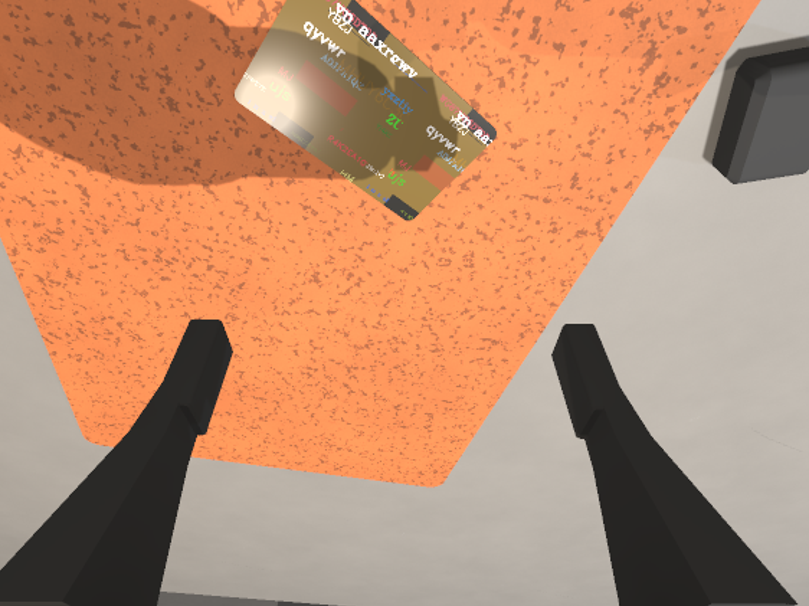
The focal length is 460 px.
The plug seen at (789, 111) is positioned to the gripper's right.
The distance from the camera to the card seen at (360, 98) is 0.168m.
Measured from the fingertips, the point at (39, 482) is 0.432m away.
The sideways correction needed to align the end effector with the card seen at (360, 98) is 0.013m left.
